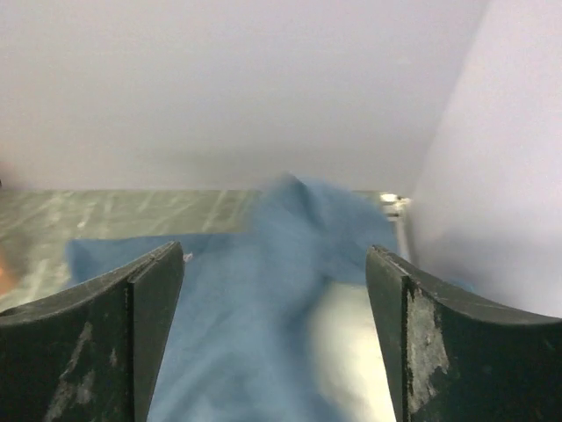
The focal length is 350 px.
- How far from the spot at x=25, y=259 is the spot at x=451, y=349 (cm)? Answer in JSON.
- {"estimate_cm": 76.8}
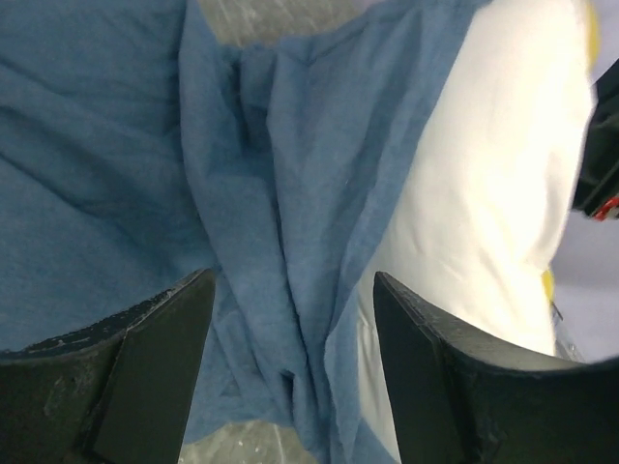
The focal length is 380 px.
- How far from the spot at x=456, y=91 is the spot at x=397, y=96 (cm)? Answer in JSON.
- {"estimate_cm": 3.2}
